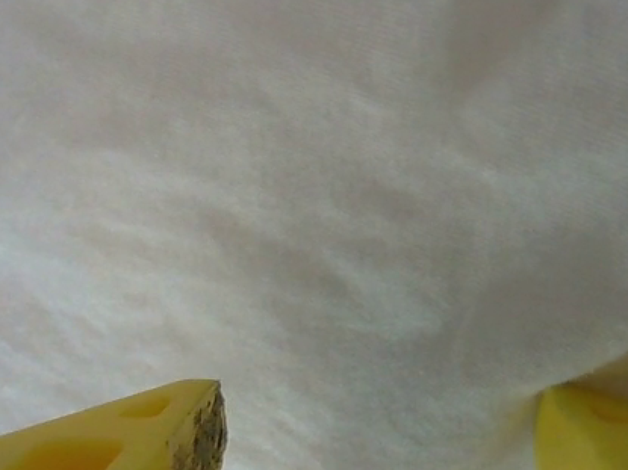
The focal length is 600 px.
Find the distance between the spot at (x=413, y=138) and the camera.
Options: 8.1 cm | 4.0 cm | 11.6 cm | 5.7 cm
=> 8.1 cm
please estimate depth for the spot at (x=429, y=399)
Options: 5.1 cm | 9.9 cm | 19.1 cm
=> 9.9 cm
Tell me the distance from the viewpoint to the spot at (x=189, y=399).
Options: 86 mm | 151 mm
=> 86 mm
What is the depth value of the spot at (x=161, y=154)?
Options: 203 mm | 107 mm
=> 107 mm
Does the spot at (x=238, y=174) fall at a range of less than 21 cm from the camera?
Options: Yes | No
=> Yes
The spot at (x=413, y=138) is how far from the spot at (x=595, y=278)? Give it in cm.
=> 3.1 cm
